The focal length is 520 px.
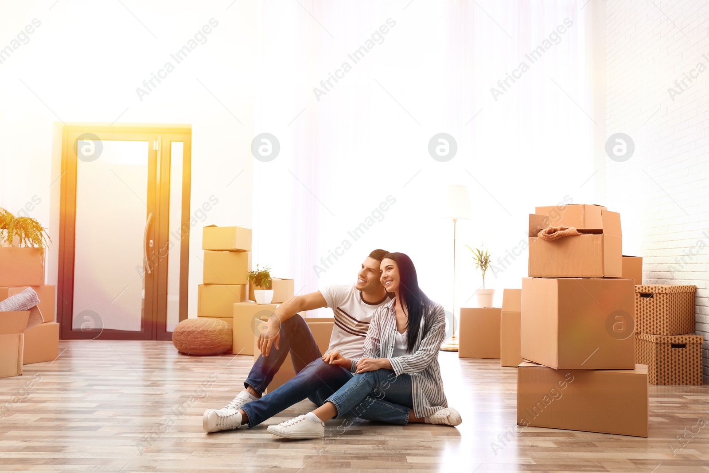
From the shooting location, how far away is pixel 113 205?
539 centimetres

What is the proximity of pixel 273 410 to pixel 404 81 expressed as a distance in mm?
3922

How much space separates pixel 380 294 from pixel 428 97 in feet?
10.7

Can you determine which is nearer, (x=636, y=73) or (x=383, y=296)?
(x=383, y=296)

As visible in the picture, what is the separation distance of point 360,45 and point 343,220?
178 centimetres

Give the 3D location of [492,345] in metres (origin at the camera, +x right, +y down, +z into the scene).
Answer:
(1.17, 0.92, 4.39)

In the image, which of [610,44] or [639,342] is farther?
[610,44]

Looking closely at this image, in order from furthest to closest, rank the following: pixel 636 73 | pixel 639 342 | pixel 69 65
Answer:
1. pixel 69 65
2. pixel 636 73
3. pixel 639 342

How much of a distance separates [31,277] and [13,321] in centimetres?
78

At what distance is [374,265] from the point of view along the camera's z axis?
7.84ft

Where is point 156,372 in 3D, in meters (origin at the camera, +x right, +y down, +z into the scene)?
(-1.34, 0.92, 3.52)

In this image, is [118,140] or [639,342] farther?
[118,140]

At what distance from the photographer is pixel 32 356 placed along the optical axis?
380cm

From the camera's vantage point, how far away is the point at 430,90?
5215 mm

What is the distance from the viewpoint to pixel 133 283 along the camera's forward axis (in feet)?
17.7

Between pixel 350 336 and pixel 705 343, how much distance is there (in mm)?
2693

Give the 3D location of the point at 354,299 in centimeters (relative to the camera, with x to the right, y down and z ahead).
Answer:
(0, 30, 247)

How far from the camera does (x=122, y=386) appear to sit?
302 cm

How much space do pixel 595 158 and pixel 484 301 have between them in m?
1.86

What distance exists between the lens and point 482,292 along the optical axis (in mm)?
4547

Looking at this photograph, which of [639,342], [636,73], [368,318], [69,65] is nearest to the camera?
[368,318]

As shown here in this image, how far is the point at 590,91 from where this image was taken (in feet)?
16.6

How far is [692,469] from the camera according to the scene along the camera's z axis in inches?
70.5
